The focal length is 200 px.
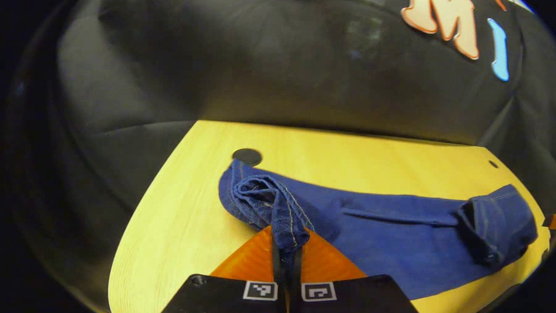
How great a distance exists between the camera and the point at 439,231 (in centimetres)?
19.1

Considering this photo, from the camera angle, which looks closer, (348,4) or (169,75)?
(348,4)

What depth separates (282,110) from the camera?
408 millimetres

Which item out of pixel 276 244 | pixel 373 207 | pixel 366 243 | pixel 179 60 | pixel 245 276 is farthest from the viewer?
pixel 179 60

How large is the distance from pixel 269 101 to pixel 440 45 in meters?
0.446

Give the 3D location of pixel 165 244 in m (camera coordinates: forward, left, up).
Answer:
(0.187, 0.137, -0.120)

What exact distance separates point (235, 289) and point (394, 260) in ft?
0.621

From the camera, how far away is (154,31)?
253 mm

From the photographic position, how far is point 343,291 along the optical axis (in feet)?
0.201

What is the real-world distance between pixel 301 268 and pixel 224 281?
4.0 centimetres

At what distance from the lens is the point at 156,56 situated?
11.55 inches

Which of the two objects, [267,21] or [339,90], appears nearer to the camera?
[267,21]

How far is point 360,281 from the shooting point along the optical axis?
6.7 cm

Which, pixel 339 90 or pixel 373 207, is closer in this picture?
pixel 373 207

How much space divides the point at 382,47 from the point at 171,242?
50.3cm

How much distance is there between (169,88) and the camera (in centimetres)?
35.0

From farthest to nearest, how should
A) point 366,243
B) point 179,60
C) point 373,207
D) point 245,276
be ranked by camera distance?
point 179,60 → point 373,207 → point 366,243 → point 245,276

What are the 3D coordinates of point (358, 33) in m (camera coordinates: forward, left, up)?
(0.279, -0.148, 0.262)

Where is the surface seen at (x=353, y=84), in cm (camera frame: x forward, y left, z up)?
(35.7, -15.4, 16.7)

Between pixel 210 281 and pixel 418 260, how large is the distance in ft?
0.741

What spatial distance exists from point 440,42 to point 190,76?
57.2 cm

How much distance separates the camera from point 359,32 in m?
0.278

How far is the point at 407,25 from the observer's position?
25.1 cm
